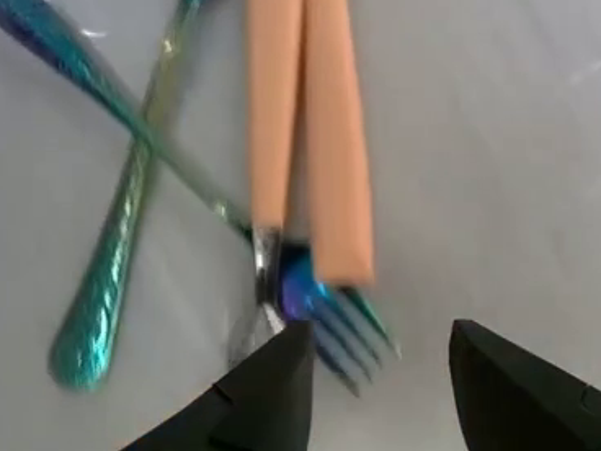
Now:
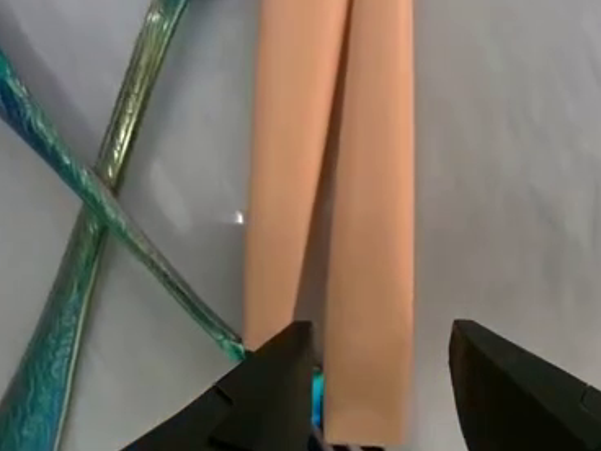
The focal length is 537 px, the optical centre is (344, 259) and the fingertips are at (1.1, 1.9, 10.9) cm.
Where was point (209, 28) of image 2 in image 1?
[216, 19]
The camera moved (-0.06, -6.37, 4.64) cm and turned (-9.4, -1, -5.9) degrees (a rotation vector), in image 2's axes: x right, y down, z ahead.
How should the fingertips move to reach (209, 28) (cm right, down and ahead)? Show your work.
Match in image 1: (216, 19)
Lens distortion: small
Without the rotation = (216, 19) rotated by (9.4, 1, 5.9) degrees = (246, -108)
Disparity in y = -108 - 28 = -136 px
Pixels from centre = -108 - 259 = -367 px
Depth = (focal length * move down - pixels from centre * move ahead) / disparity = (537 * (-6.37) - (-367) * 4.64) / (-136) = (-3420.69 - (-1702.88)) / (-136) = -1717.81 / (-136) = 12.6 cm
Right of the camera = (x - centre x) * depth / focal length = (209 - 344) * 12.6 / 537 = -3.2 cm
Down from the camera = (y - centre y) * depth / focal length = (28 - 259) * 12.6 / 537 = -5.4 cm
Offset = (right, down, depth) - fingertips = (-3.2, -5.4, 12.6) - (1.1, 1.9, 10.9) = (-4.3, -7.3, 1.7) cm
Between the fingers? no
